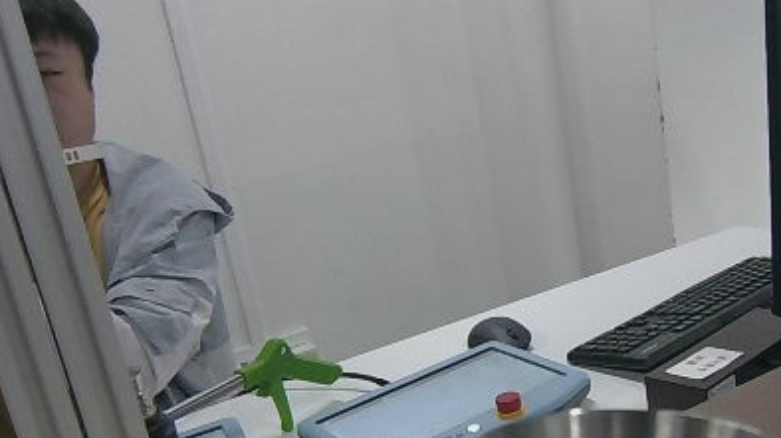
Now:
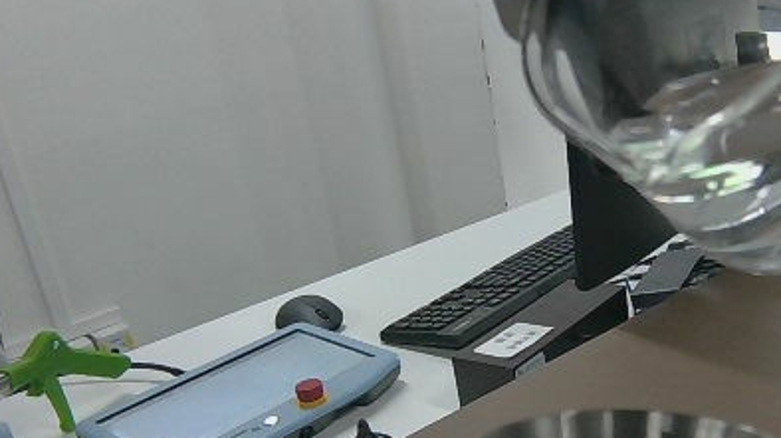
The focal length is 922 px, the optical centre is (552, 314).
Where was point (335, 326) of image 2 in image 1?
[525, 346]
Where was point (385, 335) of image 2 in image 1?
[572, 357]
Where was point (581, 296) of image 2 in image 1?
[772, 323]
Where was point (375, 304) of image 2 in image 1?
[559, 328]
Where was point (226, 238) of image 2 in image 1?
[406, 267]
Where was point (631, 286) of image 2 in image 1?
out of view
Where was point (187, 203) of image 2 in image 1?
[373, 232]
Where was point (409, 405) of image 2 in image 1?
hidden
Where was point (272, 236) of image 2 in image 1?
[447, 266]
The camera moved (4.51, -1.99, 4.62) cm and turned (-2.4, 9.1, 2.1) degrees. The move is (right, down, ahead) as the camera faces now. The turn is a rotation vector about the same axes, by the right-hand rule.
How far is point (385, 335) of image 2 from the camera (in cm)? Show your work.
Match in image 1: (572, 357)
Lens distortion: small
Corrected for the turn = (572, 357) rotated by (2.4, -9.1, -2.1) degrees = (426, 320)
Disparity in x = 426 - 385 = 41 px
Pixels from centre = 426 - 552 = -126 px
Depth = (focal length · move right - pixels from centre · move ahead) / disparity = (922 · 4.51 - (-126) · 4.62) / 41 = (4158.22 - (-582.12)) / 41 = 4740.34 / 41 = 115.6 cm
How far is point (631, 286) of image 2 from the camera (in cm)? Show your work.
Match in image 1: out of view, so can't triangulate
Depth ≈ 110.7 cm
